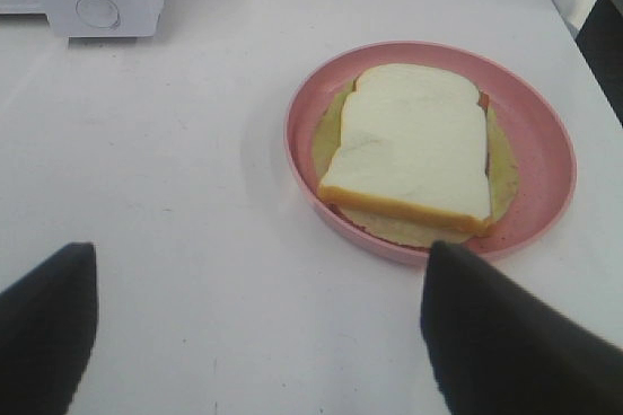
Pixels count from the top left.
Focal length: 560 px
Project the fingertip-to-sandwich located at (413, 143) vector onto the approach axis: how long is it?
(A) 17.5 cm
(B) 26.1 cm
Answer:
(B)
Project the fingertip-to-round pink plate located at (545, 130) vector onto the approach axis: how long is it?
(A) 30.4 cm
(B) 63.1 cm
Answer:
(A)
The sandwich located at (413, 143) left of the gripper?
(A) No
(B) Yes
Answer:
(A)
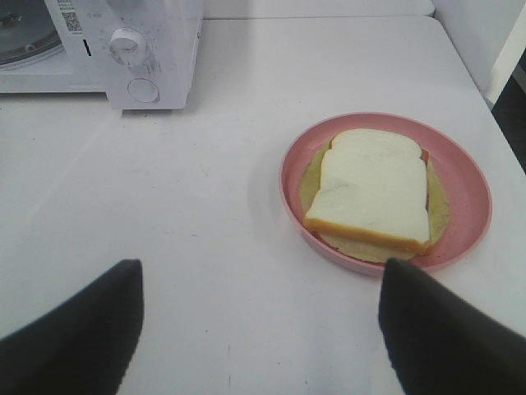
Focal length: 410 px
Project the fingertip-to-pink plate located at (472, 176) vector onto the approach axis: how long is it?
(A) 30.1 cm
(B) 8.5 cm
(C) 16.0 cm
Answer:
(A)
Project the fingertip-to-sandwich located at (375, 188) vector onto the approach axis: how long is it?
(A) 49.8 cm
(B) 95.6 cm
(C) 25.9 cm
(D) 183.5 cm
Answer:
(C)
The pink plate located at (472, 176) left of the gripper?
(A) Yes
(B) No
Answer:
(B)
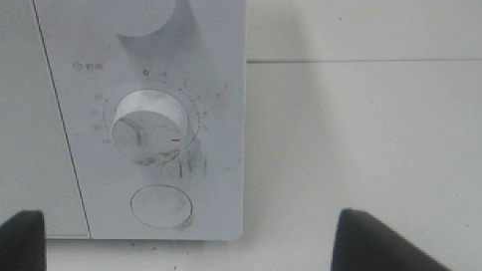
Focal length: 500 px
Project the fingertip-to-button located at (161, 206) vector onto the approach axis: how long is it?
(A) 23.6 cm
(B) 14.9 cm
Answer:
(B)
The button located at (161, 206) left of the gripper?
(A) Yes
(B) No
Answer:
(A)
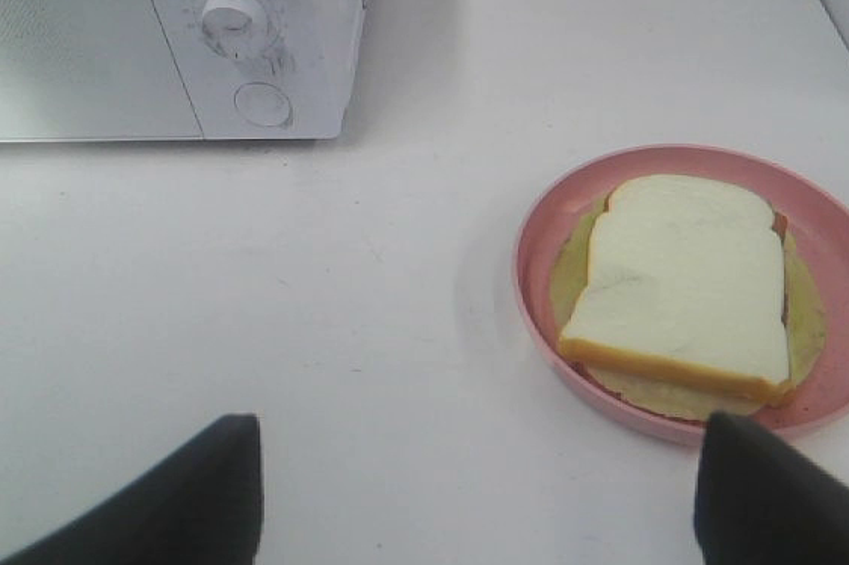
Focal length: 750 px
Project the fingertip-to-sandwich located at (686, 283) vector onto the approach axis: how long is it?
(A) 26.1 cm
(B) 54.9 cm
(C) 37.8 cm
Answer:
(A)
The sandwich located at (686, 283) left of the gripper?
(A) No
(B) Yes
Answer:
(A)
